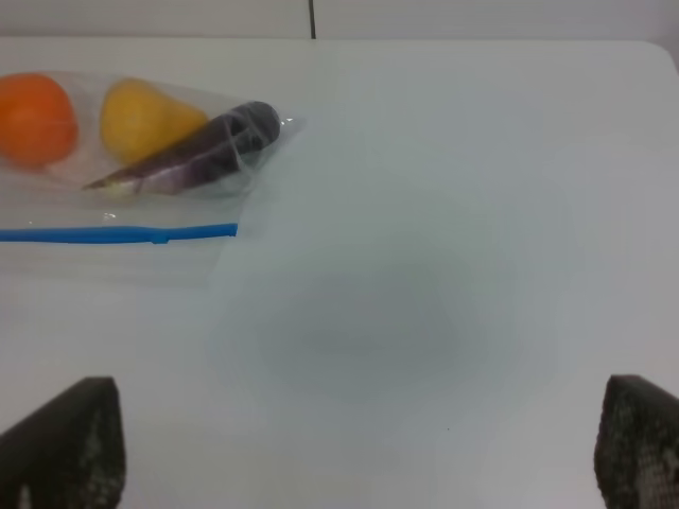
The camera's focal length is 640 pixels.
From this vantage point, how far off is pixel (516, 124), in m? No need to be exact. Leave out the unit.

0.59

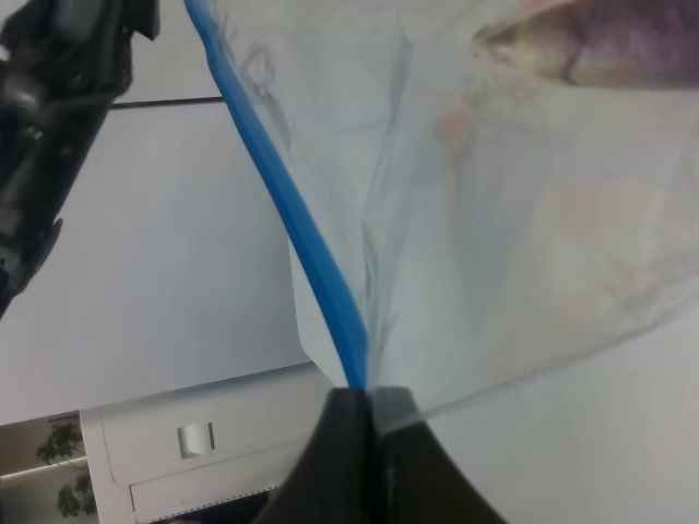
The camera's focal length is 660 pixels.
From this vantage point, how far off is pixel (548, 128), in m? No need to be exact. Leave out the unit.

0.33

